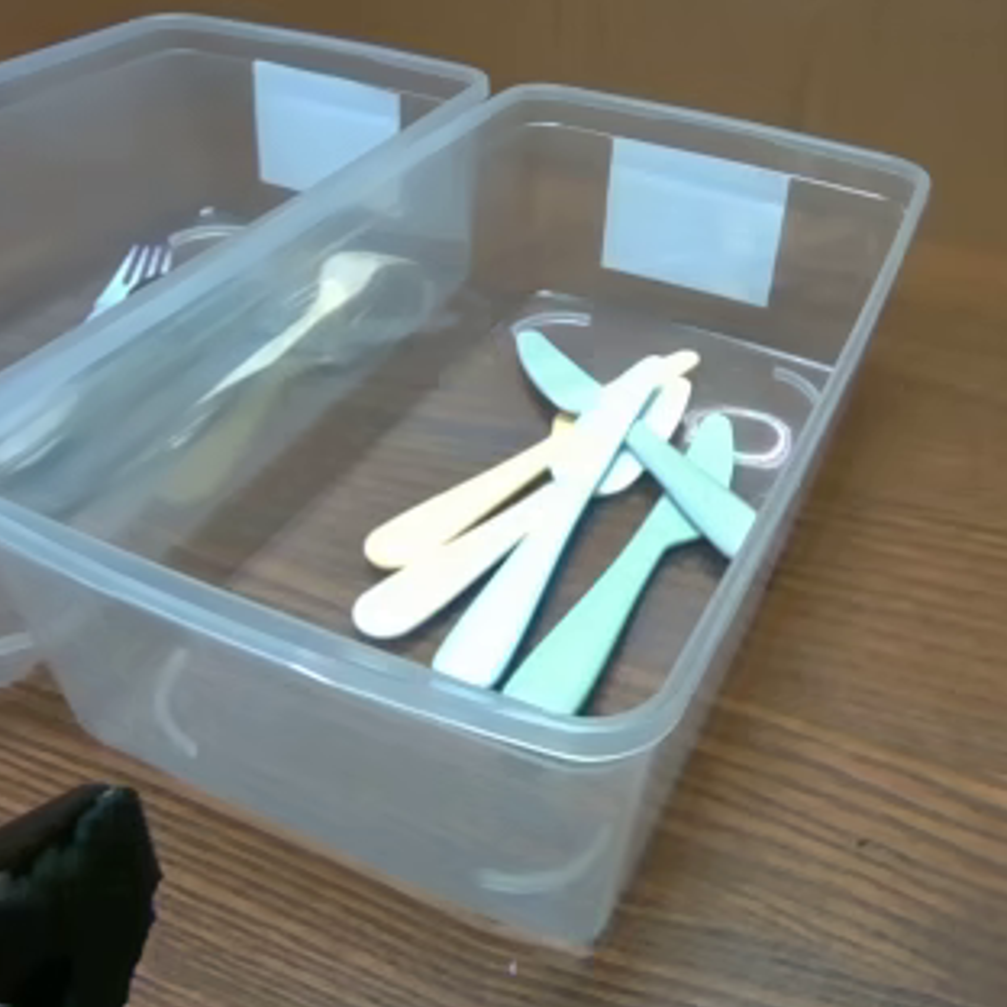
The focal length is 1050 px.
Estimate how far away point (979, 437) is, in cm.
44.6
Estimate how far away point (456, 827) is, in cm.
22.6
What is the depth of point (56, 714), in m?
0.297
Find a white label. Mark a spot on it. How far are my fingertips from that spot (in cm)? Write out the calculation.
Where the fingertips would meet: at (633, 830), depth: about 9.5 cm
White label: at (692, 227), depth: about 46.7 cm
Forward = object depth - fingertip depth = 46.7 - 9.5 = 37.2 cm
Right of the fingertips: about 2.5 cm
Down from the fingertips: about -13.2 cm
Straight-line distance = sqrt(forward^2 + right^2 + down^2) = sqrt(37.2^2 + 2.5^2 + (-13.2)^2) = 39.6 cm
